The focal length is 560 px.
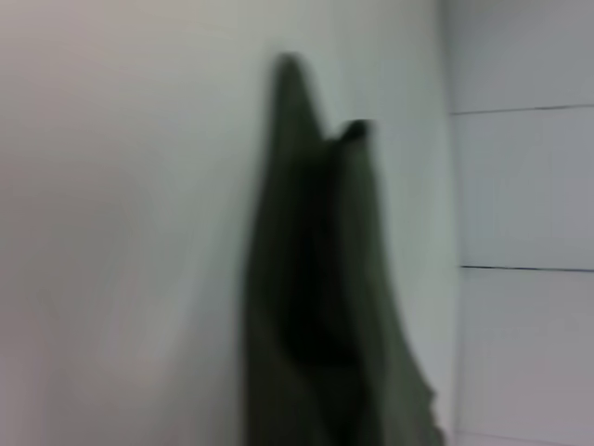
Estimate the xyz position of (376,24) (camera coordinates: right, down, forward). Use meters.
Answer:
(0.074, -0.174, 0.490)

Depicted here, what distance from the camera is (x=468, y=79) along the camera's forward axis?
96.6cm

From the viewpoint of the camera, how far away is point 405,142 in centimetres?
63.9

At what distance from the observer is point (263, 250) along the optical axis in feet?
0.76

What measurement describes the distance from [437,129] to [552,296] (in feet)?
1.44

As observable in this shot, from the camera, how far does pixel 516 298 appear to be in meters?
1.15

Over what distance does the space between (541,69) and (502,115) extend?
98 mm

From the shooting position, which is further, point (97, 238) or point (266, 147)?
point (266, 147)

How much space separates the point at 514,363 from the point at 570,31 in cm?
58.0

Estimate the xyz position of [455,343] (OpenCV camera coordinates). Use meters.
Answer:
(0.322, 0.229, 1.113)

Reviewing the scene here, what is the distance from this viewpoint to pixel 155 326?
16.3cm

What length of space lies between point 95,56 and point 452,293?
1119mm

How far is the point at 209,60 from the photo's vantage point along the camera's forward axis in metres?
0.20

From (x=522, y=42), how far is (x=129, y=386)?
92.7cm

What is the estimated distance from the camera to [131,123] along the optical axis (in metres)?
0.16

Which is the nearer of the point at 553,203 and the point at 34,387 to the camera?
the point at 34,387

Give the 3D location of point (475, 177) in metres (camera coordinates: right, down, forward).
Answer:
(0.353, -0.092, 1.084)

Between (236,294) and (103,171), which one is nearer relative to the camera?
(103,171)

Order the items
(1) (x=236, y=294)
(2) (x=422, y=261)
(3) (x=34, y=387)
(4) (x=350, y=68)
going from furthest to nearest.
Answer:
(2) (x=422, y=261) > (4) (x=350, y=68) > (1) (x=236, y=294) > (3) (x=34, y=387)

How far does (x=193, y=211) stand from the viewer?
186 mm

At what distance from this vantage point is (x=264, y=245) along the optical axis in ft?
0.76

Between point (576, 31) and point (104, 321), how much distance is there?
947mm

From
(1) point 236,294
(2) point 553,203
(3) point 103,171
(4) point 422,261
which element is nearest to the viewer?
(3) point 103,171
